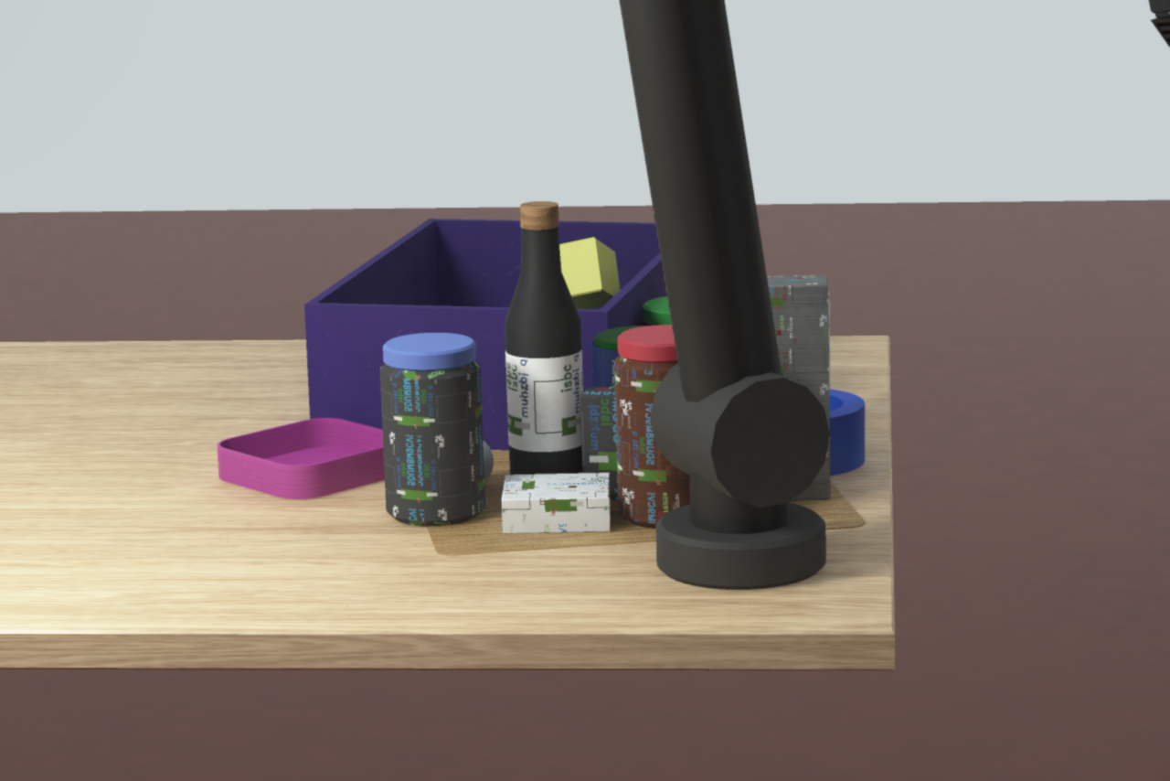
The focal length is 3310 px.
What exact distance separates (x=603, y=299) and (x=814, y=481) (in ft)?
1.355

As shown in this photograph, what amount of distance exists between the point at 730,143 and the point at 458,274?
848 millimetres

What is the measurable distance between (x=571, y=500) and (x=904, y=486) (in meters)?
2.556

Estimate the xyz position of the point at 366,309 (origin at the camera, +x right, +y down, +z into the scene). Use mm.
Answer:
(-182, -67, 2756)

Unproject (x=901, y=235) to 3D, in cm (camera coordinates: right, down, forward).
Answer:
(66.0, -32.3, 689.8)

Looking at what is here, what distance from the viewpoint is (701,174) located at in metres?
2.304

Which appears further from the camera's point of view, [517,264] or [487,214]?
[487,214]

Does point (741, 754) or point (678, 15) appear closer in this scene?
point (678, 15)

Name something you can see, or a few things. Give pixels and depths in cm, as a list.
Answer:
- tray (303,458): 273.7 cm
- bottle (543,355): 257.4 cm

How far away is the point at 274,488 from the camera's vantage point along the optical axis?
103.81 inches

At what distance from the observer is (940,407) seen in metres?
5.478

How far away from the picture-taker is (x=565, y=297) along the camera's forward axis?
2581 mm

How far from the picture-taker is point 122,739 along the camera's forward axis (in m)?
4.005

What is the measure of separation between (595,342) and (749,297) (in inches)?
13.41

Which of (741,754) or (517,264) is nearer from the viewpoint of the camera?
(517,264)

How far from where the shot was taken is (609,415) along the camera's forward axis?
2.583 m

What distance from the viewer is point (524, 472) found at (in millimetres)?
2603

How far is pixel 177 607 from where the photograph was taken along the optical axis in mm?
2360
